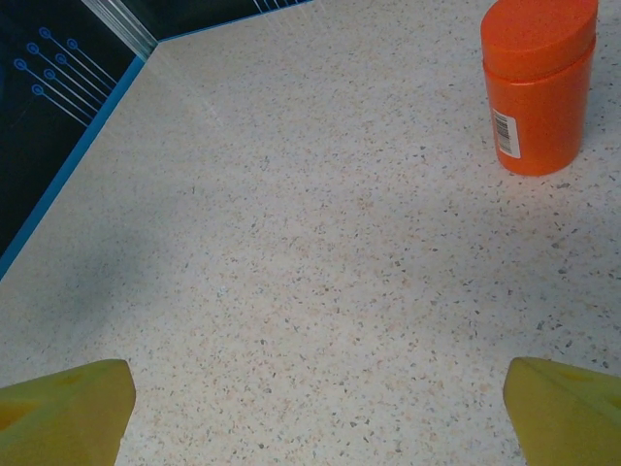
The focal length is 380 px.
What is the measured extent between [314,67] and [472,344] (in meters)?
0.356

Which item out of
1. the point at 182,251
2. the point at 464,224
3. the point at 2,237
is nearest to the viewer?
the point at 464,224

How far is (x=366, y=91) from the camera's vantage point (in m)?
0.385

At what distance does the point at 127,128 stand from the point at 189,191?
0.860 ft

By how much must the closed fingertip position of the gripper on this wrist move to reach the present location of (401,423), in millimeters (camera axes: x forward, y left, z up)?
(137, -53, -79)

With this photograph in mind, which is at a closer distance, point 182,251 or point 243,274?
point 243,274

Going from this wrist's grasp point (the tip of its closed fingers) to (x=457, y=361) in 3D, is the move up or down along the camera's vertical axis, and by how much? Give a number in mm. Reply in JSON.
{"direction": "down", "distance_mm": 42}

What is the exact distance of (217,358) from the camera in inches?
12.53

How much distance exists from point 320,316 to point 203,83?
437mm

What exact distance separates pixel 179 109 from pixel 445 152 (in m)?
0.421

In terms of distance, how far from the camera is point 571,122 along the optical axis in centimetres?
22.1

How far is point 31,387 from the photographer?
74 mm

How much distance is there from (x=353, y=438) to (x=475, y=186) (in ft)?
0.636

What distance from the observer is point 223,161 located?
447 mm

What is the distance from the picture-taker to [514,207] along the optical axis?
258 millimetres

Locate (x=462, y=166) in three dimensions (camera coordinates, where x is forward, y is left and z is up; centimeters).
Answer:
(29.2, -11.6, 5.4)

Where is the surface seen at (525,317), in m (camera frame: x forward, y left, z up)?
(0.225, -0.127, -0.048)

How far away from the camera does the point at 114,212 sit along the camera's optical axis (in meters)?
0.516

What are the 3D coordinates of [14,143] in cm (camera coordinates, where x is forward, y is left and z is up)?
(64.4, 51.0, 16.1)

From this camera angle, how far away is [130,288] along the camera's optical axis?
42.0 centimetres

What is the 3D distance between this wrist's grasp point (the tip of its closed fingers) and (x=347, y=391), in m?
0.177

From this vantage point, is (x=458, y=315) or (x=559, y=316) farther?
(x=458, y=315)

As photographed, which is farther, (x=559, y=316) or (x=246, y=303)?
(x=246, y=303)

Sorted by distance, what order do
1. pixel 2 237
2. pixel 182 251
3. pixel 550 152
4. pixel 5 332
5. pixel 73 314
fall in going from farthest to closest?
pixel 2 237 → pixel 5 332 → pixel 73 314 → pixel 182 251 → pixel 550 152

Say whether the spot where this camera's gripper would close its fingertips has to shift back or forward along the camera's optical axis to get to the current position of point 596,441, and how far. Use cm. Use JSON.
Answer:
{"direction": "back", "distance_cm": 2.7}

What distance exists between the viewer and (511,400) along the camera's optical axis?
0.300 feet

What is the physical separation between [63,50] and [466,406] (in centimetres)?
83.7
